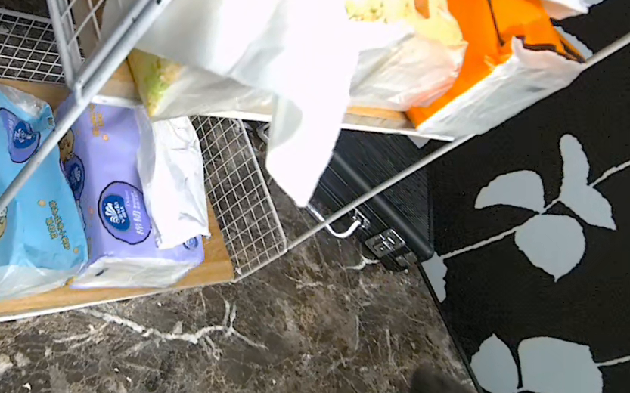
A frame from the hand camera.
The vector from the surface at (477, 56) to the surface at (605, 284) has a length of 59.4 centimetres.
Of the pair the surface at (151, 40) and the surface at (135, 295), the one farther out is the surface at (135, 295).
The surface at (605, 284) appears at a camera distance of 79.3 centimetres.
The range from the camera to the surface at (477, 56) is 28.5 centimetres.
